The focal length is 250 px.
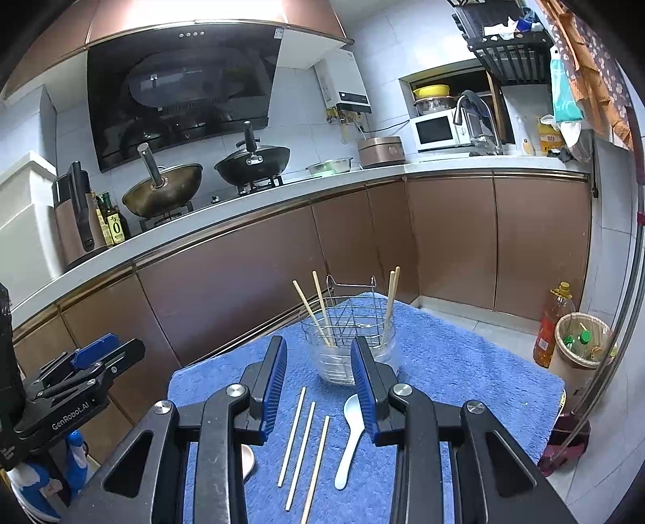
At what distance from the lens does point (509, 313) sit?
0.90 m

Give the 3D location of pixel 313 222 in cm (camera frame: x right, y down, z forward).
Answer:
(-2.0, -18.9, 79.6)

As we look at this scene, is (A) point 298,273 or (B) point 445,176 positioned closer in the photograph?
(A) point 298,273

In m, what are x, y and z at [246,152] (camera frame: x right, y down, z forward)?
(-0.261, -0.460, 0.780)

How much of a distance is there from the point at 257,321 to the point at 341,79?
1.58 metres

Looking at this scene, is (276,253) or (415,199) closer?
(276,253)

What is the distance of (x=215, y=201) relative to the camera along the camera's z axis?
2.375 ft

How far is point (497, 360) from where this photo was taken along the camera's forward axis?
0.33m

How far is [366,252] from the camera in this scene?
3.218ft

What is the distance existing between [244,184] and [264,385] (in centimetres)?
97.4

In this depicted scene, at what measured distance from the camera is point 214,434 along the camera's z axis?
0.06 metres

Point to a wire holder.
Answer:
(352, 319)

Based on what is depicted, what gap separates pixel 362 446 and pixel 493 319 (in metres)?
1.07

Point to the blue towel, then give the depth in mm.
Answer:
(463, 379), 328 mm

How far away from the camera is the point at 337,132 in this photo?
4.838 feet

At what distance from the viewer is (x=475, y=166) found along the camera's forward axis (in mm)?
786

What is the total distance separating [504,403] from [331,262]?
2.307ft

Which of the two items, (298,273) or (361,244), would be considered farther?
(361,244)

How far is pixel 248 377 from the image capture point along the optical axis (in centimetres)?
8.7
